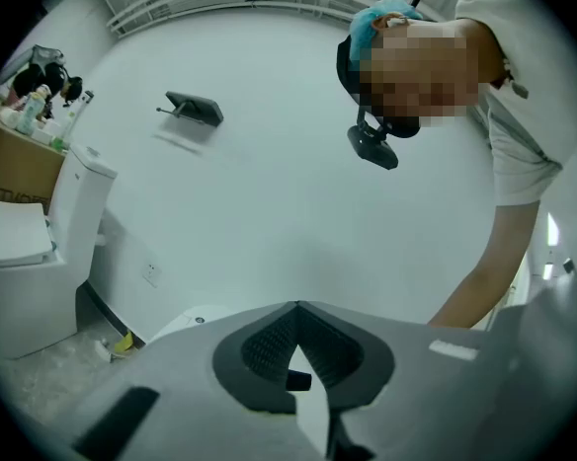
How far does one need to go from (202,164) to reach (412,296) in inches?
38.41

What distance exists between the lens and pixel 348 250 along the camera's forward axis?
18.81 inches

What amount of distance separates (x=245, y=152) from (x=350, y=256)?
1.666ft

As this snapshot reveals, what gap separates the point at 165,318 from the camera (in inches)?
17.08

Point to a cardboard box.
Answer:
(2,169)

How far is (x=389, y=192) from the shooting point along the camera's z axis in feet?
1.619

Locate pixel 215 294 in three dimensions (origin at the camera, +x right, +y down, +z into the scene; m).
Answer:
(-0.244, 0.215, 0.451)

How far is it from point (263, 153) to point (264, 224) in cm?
24.8

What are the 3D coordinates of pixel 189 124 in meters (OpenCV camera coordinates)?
(-0.410, -0.432, 0.470)

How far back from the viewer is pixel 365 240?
1.581ft

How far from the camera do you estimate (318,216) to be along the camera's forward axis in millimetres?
477

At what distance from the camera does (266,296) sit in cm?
46.0

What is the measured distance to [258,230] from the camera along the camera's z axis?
466 mm

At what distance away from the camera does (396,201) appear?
49.4 cm

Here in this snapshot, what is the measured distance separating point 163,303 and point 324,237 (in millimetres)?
642
